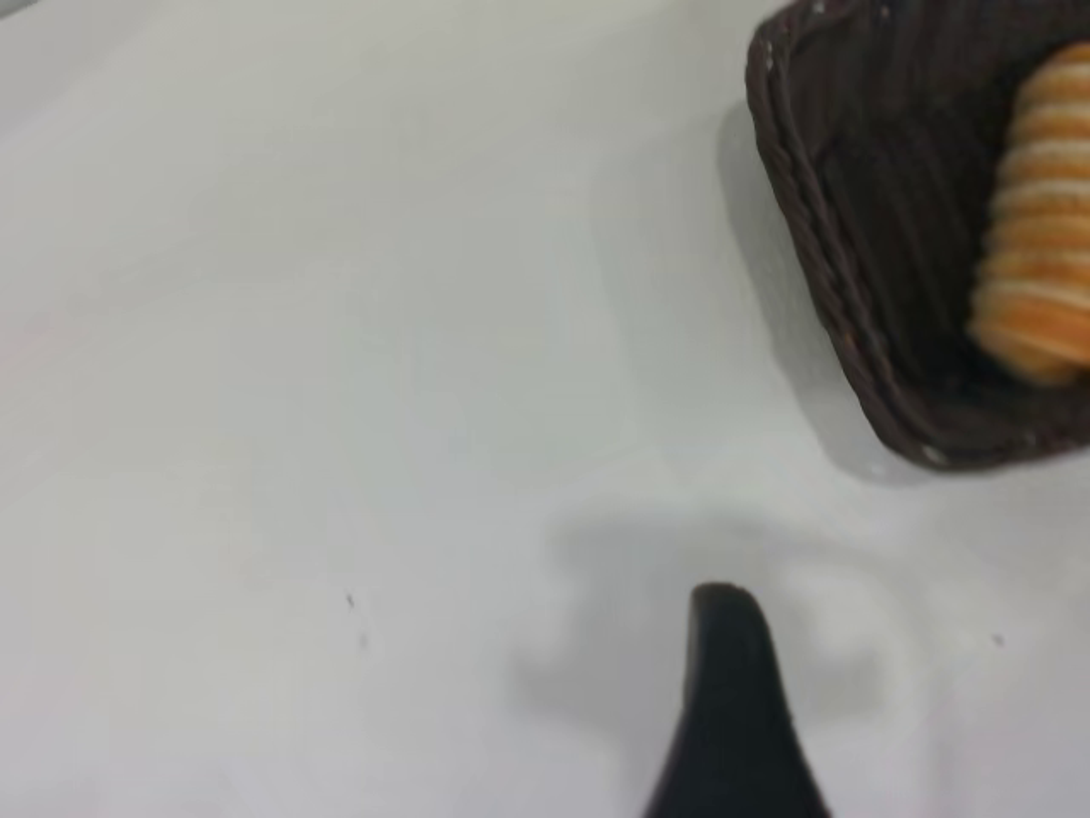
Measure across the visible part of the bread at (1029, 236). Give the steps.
True size ≈ 13.0 cm
Edges: (1029, 77), (1029, 380)
Size in the image = 380 - 77 = 303 px
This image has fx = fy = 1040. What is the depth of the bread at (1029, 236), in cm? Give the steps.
Depth = focal length · true size / size in the image = 1040 · 13.0 / 303 = 44.6 cm
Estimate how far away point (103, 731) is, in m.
0.517
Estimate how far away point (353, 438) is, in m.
0.514
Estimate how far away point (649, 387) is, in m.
0.496
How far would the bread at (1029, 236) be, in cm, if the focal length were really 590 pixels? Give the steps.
Depth = focal length · true size / size in the image = 590 · 13.0 / 303 = 25.3 cm
